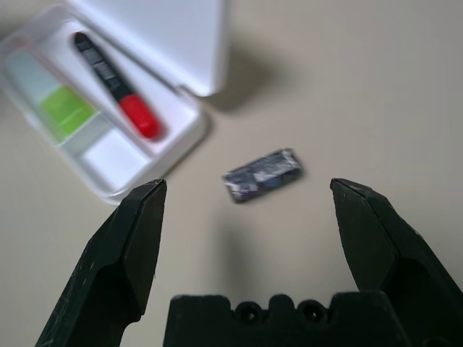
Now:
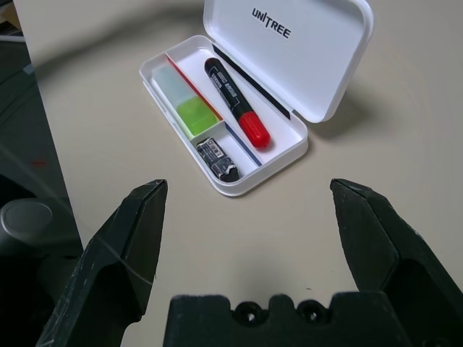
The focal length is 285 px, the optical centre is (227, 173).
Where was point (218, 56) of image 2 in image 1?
[84, 29]
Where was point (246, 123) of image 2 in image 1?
[129, 110]
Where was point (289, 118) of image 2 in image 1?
[177, 94]
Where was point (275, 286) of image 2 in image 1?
hidden
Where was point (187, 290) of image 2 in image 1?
hidden
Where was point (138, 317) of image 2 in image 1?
on the gripper
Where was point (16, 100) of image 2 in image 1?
out of view
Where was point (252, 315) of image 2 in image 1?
on the gripper
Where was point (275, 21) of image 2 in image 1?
out of view
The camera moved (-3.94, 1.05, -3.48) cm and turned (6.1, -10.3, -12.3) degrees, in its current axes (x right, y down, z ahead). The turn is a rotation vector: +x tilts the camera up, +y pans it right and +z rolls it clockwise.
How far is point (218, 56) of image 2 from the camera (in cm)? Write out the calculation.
Match in image 1: (84, 29)
Lens distortion: small
Corrected for the turn = (84, 29) rotated by (-6.1, 10.3, 12.3) degrees = (175, 53)
Disparity in x = 175 - 218 = -43 px
Pixels from centre = 175 - 227 = -52 px
Depth = (focal length * move right - pixels from centre * move ahead) / disparity = (285 * (-3.94) - (-52) * (-3.48)) / (-43) = (-1122.9 - 180.96) / (-43) = -1303.86 / (-43) = 30.3 cm
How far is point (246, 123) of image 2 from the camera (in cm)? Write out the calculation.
Match in image 1: (129, 110)
Lens distortion: small
Corrected for the turn = (129, 110) rotated by (-6.1, 10.3, 12.3) degrees = (196, 130)
Disparity in x = 196 - 246 = -50 px
Pixels from centre = 196 - 227 = -31 px
Depth = (focal length * move right - pixels from centre * move ahead) / disparity = (285 * (-3.94) - (-31) * (-3.48)) / (-50) = (-1122.9 - 107.88) / (-50) = -1230.78 / (-50) = 24.6 cm
